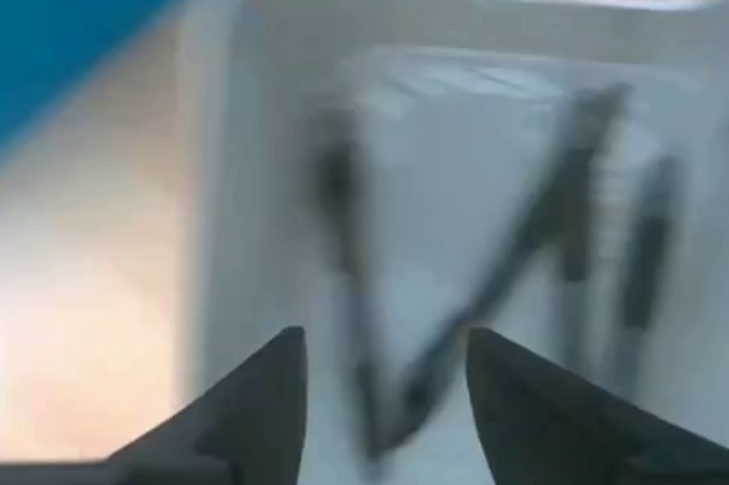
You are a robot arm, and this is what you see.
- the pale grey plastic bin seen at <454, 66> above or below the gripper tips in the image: Above
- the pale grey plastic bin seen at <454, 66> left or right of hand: Right
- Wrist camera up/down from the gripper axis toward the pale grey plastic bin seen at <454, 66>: Up
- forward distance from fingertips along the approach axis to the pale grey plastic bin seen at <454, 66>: 0.09 metres
